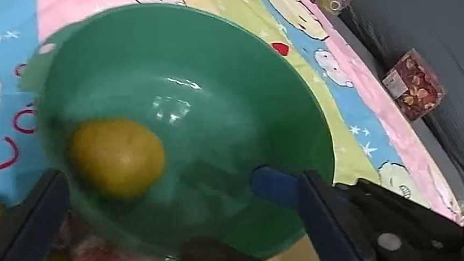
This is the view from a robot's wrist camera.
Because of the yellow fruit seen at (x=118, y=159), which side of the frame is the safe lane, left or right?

right

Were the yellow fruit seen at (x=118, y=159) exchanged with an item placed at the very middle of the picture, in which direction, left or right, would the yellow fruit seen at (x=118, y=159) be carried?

right

